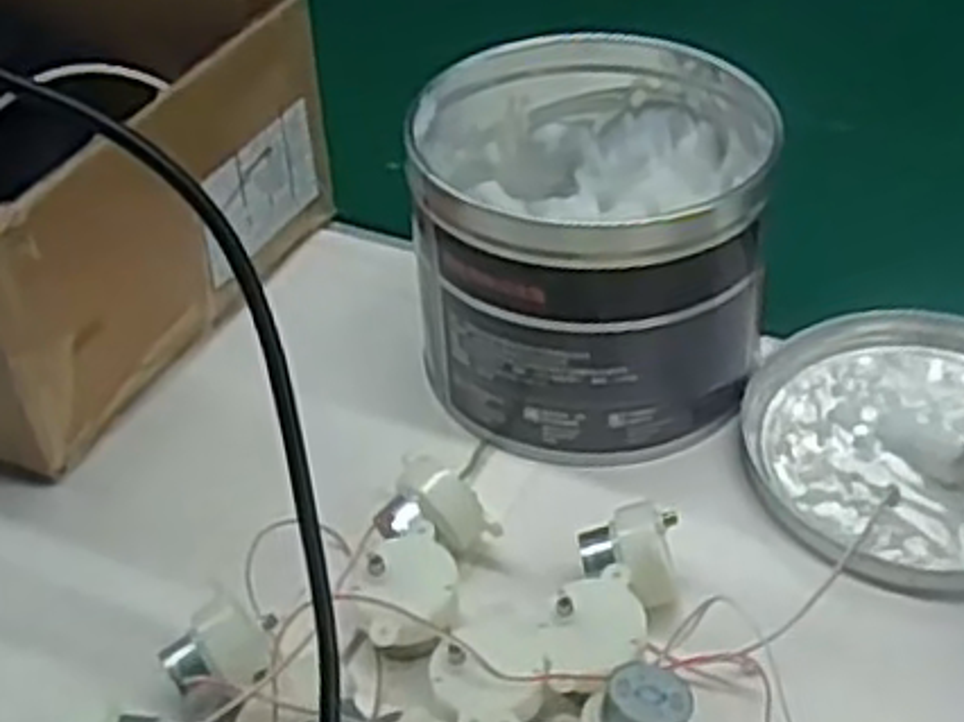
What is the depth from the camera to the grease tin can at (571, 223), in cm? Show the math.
Opposite edges: (593, 34), (593, 462)
True span across the view ≈ 15.9 cm
Span in pixels = 462 - 34 = 428 px
Focal length ≈ 1320 px
Depth = focal length × true span / span in pixels = 1320 × 15.9 / 428 = 49.0 cm
